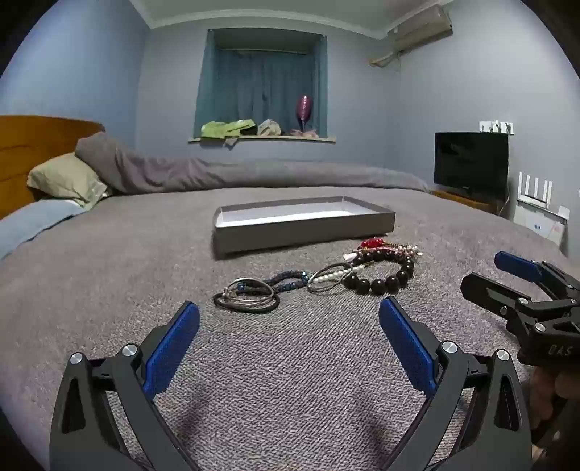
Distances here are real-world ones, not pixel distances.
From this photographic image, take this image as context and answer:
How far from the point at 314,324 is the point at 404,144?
2539 mm

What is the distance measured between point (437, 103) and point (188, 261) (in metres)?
2.31

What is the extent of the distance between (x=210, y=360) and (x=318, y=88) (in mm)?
2808

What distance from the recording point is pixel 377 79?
2149 millimetres

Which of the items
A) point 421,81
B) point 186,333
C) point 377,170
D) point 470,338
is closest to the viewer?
point 186,333

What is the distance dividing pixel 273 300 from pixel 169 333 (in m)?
0.13

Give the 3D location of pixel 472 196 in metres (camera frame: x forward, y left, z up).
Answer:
(1.187, -1.301, 0.307)

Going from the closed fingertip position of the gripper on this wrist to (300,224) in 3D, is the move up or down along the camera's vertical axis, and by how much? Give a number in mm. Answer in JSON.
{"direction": "up", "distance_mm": 56}

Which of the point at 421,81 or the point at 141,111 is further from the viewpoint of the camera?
the point at 141,111

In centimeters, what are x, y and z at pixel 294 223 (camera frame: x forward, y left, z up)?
(30.2, -0.5, 2.1)

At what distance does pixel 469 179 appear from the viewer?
3.857 ft

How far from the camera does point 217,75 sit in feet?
7.28

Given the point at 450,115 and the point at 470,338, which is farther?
the point at 450,115

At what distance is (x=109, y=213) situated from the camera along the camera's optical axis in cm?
56.6

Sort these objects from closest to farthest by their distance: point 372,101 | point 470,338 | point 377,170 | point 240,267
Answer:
point 470,338 → point 240,267 → point 377,170 → point 372,101

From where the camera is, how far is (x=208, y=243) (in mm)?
340

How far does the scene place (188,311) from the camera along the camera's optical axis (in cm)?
9.4

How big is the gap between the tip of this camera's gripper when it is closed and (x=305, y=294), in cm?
8.5

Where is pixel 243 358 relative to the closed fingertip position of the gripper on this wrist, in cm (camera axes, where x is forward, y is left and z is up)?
(0.7, 3.3, -4.9)

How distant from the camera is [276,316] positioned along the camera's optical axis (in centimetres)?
17.8

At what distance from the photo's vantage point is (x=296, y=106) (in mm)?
2652

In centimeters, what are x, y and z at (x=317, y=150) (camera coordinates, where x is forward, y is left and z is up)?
(237.4, -30.3, 100.4)

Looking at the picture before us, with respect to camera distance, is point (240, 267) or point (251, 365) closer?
point (251, 365)

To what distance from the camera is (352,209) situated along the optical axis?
0.49 meters

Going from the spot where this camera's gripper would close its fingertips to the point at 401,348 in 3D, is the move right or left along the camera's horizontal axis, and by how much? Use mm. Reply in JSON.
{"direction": "right", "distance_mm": 49}

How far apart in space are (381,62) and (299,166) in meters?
2.46

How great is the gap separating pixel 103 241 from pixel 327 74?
106.78 inches
